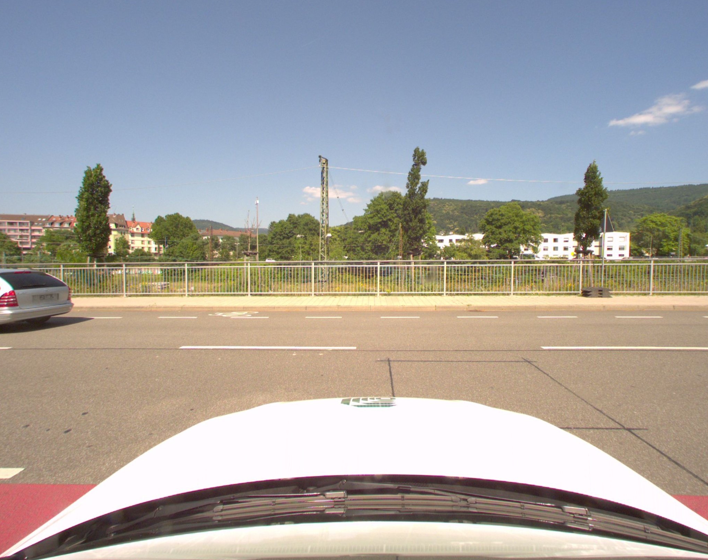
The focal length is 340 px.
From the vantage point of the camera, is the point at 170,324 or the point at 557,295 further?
the point at 557,295

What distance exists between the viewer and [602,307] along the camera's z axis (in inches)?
386

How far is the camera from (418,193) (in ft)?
44.8

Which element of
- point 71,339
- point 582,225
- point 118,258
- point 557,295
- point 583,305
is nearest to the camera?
point 71,339

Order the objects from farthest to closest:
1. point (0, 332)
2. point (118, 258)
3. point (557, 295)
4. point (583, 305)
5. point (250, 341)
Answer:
point (118, 258)
point (557, 295)
point (583, 305)
point (0, 332)
point (250, 341)

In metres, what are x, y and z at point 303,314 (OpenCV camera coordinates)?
(-1.29, 0.89, 8.79)

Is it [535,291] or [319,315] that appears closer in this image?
[319,315]

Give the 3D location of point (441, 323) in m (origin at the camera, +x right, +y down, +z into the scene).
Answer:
(1.96, 0.94, 7.41)

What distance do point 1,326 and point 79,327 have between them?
144 cm

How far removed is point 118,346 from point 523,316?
27.9ft

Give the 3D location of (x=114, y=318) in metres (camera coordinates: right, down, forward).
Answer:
(-6.02, 0.93, 8.69)

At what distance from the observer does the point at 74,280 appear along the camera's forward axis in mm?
8235

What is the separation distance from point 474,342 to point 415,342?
1.05m

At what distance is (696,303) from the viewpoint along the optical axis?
966cm

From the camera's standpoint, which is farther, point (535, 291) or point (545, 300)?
point (535, 291)

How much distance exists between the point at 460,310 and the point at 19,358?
911 cm

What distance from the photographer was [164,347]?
559 centimetres

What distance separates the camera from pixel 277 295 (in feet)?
40.2

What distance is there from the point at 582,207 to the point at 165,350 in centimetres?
1512

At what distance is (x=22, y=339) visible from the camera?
20.9 ft

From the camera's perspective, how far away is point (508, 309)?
31.5ft

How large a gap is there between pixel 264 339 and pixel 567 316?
23.5 ft

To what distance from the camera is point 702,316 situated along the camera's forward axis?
7822 millimetres
